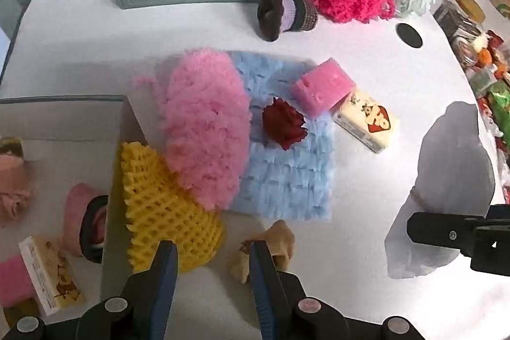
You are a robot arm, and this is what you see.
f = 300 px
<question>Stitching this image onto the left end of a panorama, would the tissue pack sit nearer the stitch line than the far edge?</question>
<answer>yes</answer>
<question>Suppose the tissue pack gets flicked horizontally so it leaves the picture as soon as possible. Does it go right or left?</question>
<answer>right</answer>
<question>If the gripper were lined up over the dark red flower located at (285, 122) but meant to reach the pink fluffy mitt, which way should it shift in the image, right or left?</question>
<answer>left</answer>
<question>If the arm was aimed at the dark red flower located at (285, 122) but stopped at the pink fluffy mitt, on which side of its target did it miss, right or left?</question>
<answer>left</answer>
